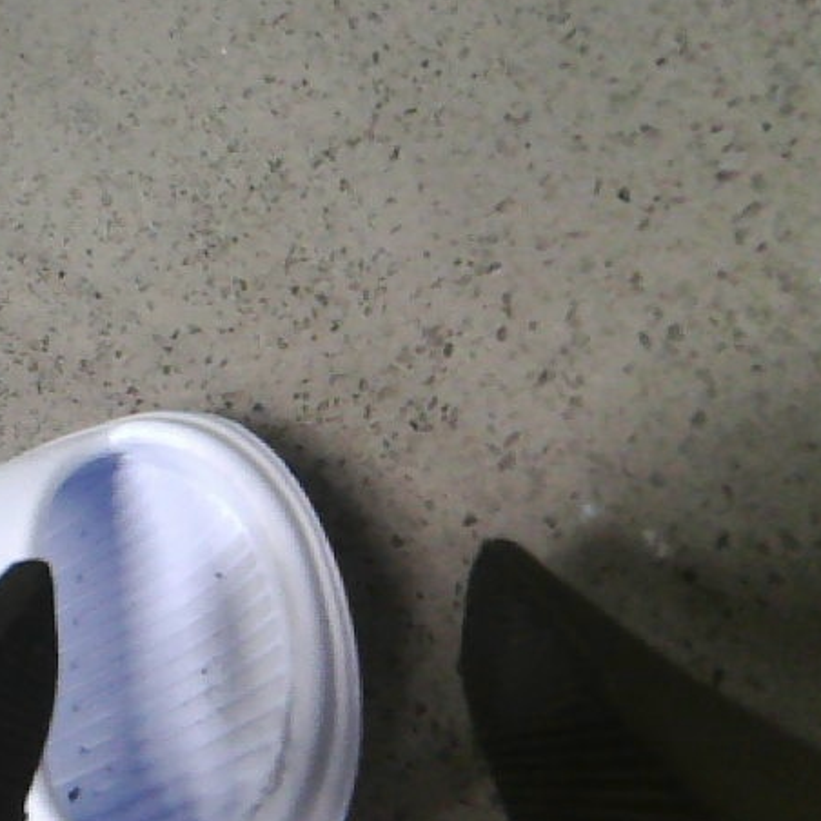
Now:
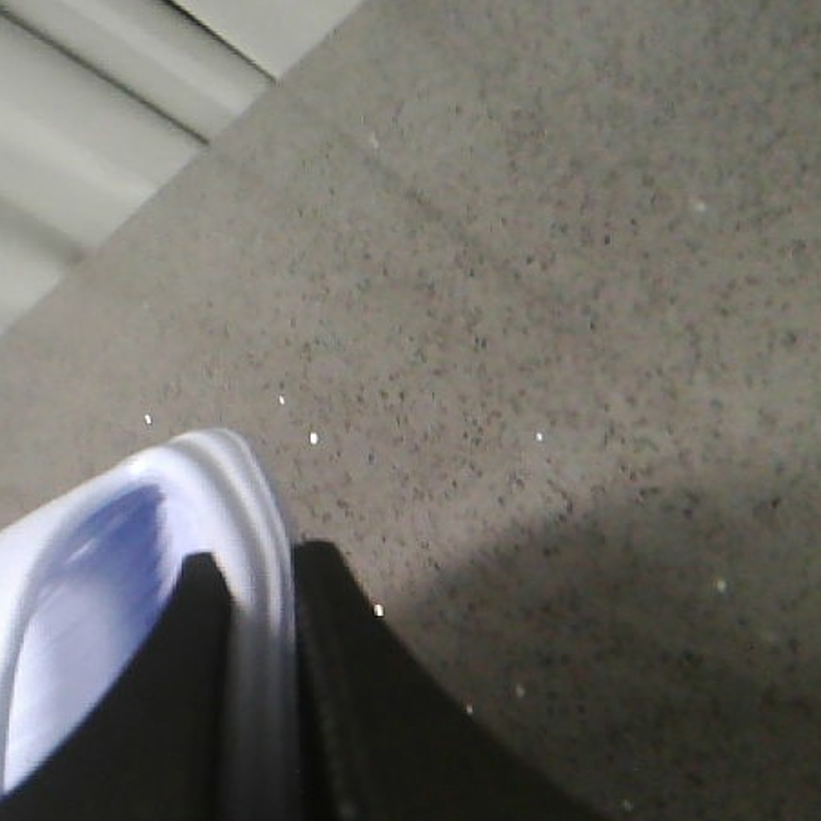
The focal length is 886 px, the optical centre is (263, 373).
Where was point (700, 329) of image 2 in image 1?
[145, 389]
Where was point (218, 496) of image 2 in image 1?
moved
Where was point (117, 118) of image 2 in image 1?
out of view
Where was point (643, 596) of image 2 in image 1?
hidden
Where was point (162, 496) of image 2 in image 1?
moved
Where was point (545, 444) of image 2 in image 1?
out of view
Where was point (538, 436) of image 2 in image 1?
out of view
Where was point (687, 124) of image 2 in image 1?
[150, 132]
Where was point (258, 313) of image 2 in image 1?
out of view
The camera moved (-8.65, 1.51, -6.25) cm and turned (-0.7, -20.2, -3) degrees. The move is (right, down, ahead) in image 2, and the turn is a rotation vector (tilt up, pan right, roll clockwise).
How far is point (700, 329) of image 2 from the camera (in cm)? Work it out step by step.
Match in image 1: (145, 389)
Lens distortion: small
With the camera's turn undone = (145, 389) rotated by (0.7, 20.2, 3) degrees = (461, 380)
Disparity in x = 461 − 700 = -239 px
Pixels from centre = 461 − 263 = 198 px
Depth = (focal length × move right − pixels from centre × move ahead) ÷ disparity = (886 × (-8.65) − 198 × (-6.25)) ÷ (-239) = (-7663.9 − (-1237.5)) ÷ (-239) = -6426.4 ÷ (-239) = 26.9 cm
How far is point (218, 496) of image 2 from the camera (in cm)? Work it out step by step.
Match in image 1: it moved, so can't triangulate
Depth ≈ 11.1 cm
